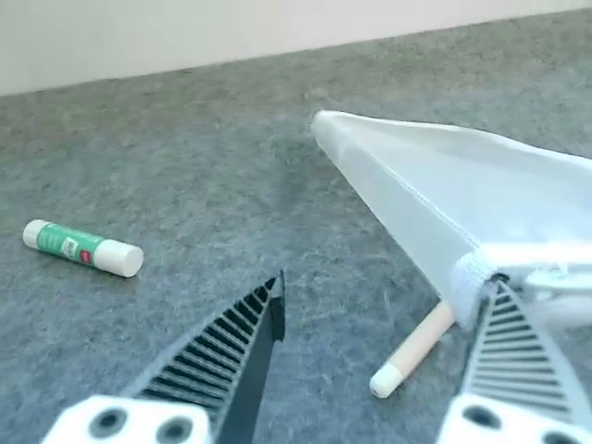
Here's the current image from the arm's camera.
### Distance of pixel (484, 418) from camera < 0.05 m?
no

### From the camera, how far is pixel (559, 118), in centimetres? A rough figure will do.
That's 39 cm.

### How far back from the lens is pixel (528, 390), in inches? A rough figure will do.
Roughly 3 in from the viewpoint.

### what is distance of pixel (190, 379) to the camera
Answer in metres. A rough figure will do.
Pixel (190, 379) sits about 0.09 m away.

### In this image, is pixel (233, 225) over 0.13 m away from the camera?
yes

